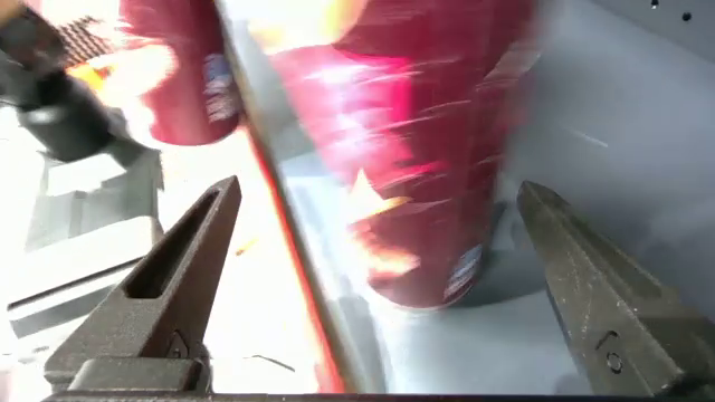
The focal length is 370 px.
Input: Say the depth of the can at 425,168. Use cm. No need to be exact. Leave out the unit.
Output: 10
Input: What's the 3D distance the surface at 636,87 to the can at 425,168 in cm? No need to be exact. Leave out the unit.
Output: 24
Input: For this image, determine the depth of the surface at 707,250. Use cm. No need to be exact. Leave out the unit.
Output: 18
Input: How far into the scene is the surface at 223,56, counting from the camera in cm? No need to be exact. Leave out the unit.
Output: 20
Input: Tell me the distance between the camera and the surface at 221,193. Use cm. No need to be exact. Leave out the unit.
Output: 11
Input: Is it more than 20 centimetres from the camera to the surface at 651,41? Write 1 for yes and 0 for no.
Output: 1
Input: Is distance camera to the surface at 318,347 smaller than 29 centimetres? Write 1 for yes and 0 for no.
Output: 1
